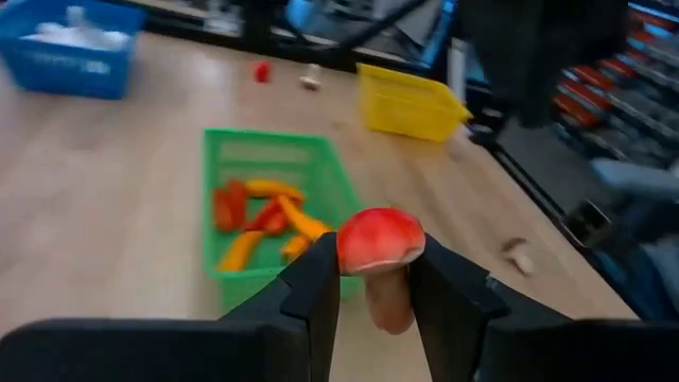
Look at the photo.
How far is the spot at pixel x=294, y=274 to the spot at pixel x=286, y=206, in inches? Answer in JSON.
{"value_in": 8.5}
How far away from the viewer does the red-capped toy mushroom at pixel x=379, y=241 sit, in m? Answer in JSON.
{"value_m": 0.087}
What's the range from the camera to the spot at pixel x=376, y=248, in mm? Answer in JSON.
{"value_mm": 86}
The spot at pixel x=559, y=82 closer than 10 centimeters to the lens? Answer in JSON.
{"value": false}
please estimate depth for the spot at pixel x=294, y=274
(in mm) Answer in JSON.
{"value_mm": 77}
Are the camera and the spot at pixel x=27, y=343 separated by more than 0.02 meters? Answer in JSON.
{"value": true}
